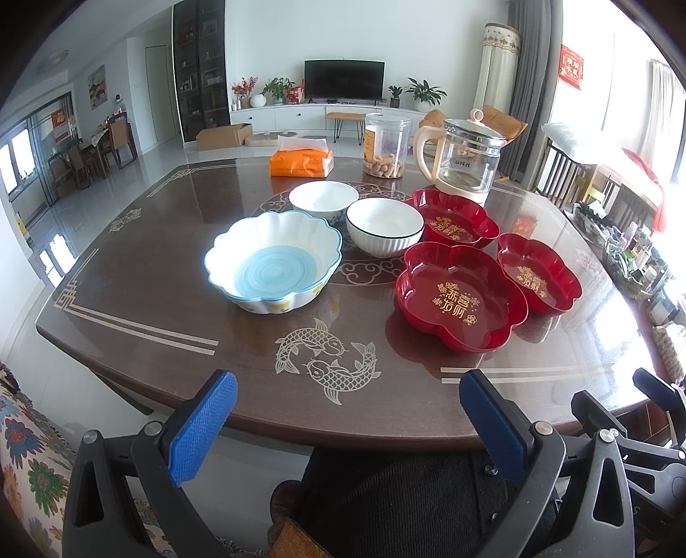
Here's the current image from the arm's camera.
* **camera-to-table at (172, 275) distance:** 349 mm
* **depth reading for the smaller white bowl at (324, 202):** 438 mm
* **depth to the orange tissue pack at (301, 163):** 558 mm
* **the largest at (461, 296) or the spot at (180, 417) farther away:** the largest at (461, 296)
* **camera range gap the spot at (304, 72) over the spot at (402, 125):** 1599 mm
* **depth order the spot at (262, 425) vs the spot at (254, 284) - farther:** the spot at (254, 284)
